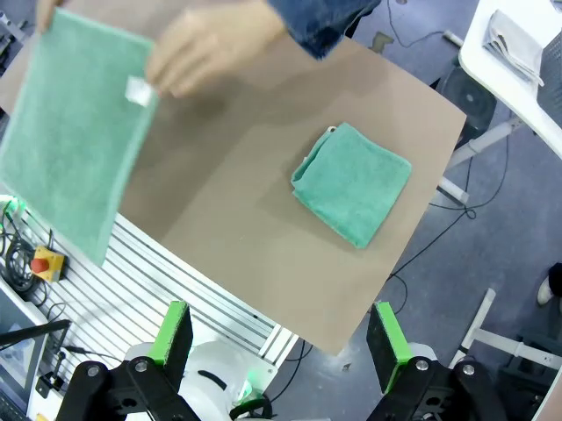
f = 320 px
Out of the spot at pixel 479,326 and the folded towel located at 351,183, which one is the farther away?
A: the spot at pixel 479,326
B: the folded towel located at 351,183
A

Not the pixel distance, the real one: how far is the folded towel located at 351,183 from the spot at pixel 363,17?
A: 2.54m
B: 1.61m
B

Depth to the spot at pixel 310,70, please.
A: 1.00m
B: 0.39m
C: 1.61m
D: 0.63m
D

